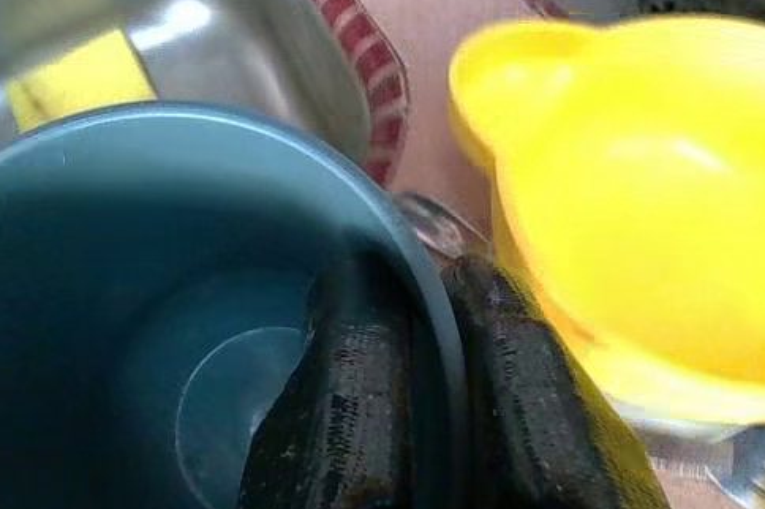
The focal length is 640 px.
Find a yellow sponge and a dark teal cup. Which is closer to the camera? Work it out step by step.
Yellow sponge: pixel (101, 71), depth: about 45.0 cm
Dark teal cup: pixel (84, 316), depth: about 10.1 cm
Depths: 10.1 < 45.0
Closer to the camera: dark teal cup
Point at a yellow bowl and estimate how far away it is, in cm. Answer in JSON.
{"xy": [677, 163], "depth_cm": 19.7}
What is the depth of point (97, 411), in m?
0.11
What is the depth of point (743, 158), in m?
0.19
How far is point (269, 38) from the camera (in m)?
0.45
